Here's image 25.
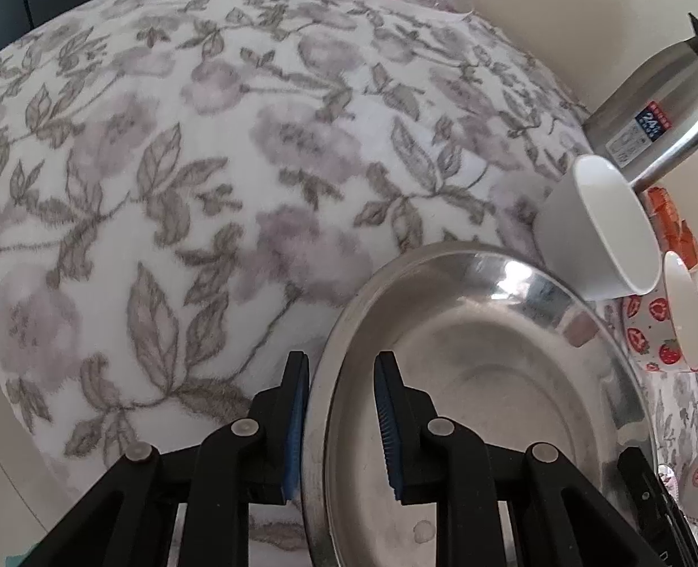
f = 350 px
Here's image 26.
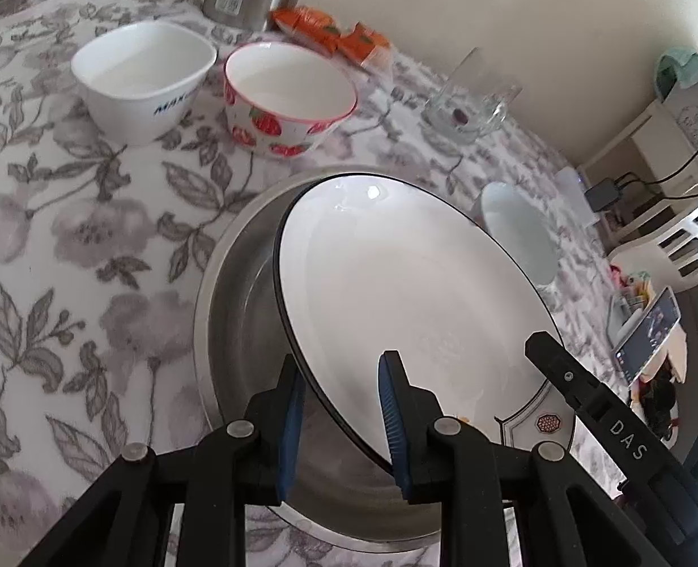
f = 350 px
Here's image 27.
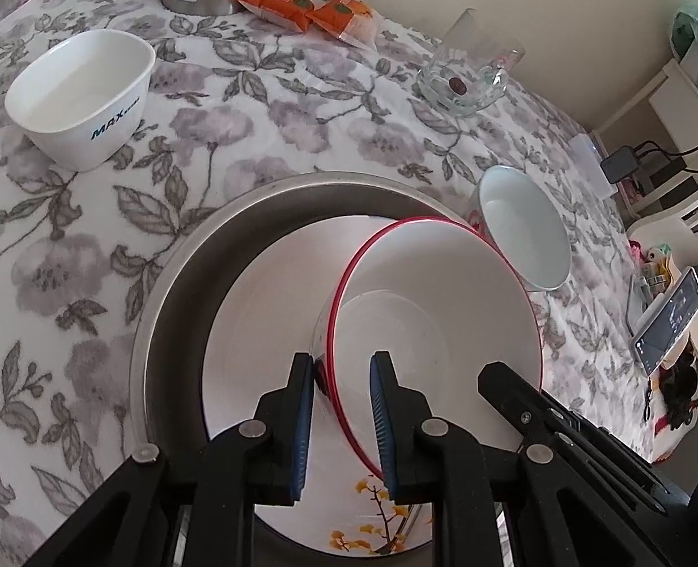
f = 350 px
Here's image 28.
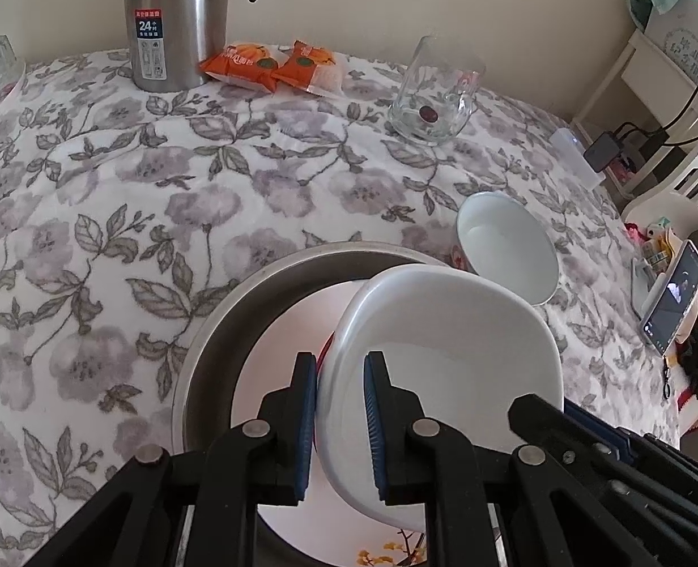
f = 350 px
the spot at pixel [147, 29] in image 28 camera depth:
251 mm
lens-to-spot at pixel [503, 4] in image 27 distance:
378 mm
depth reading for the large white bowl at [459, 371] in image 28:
175 mm
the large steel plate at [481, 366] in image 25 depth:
171 mm
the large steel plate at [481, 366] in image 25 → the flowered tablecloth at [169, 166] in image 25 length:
205 mm
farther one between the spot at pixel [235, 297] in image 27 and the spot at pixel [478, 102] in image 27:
The spot at pixel [478, 102] in image 27
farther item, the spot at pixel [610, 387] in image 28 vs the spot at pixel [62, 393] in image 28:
The spot at pixel [610, 387] in image 28
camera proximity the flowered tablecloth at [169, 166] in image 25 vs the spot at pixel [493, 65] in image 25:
The flowered tablecloth at [169, 166] in image 25
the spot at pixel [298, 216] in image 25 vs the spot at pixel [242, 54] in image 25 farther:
The spot at pixel [242, 54] in image 25
